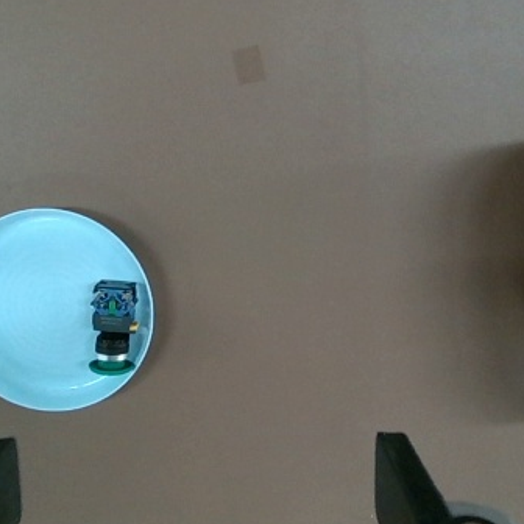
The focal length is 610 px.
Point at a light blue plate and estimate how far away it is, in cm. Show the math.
Pixel: (24, 276)
Edge pixels: (49, 209), (49, 409)
Apparent span = 409 - 209 = 200 px
Real span ≈ 18.2 cm
Distance = focal length * real span / apparent span = 610 * 18.2 / 200 = 55.5 cm
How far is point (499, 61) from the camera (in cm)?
51.0
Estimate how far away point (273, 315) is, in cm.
54.7
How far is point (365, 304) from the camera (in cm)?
54.3
